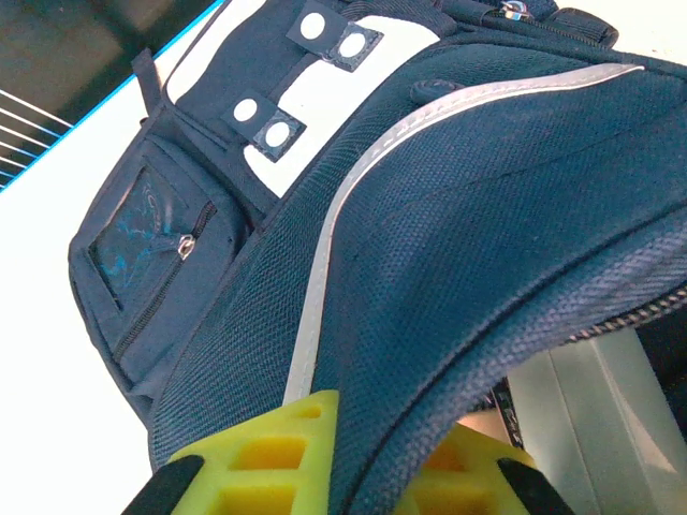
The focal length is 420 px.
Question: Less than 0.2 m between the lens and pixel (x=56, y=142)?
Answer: No.

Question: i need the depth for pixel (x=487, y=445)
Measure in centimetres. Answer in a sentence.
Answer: From the viewpoint of this photo, pixel (x=487, y=445) is 6.5 cm away.

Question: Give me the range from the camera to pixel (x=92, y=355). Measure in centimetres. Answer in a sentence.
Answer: Pixel (x=92, y=355) is at a depth of 38.2 cm.

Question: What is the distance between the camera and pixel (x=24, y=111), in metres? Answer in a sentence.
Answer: Pixel (x=24, y=111) lies at roughly 0.404 m from the camera.

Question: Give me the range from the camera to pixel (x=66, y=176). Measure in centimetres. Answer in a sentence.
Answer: The z-distance from the camera to pixel (x=66, y=176) is 42.2 cm.

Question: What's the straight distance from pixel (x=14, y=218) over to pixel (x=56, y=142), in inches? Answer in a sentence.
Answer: The distance from pixel (x=14, y=218) to pixel (x=56, y=142) is 3.6 in.

